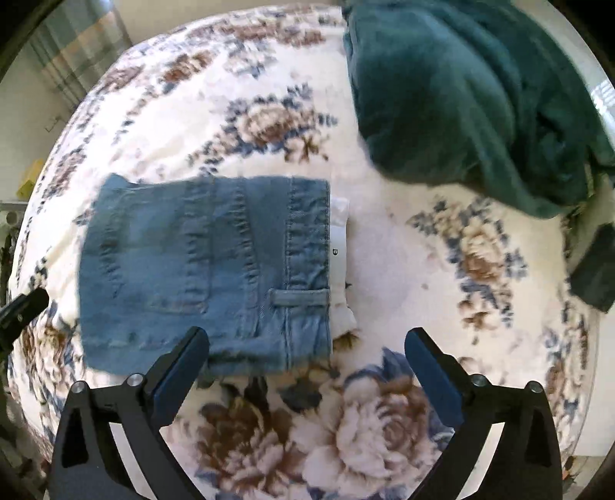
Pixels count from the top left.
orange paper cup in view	False
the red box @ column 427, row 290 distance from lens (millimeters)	No red box in view
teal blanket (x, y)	column 461, row 95
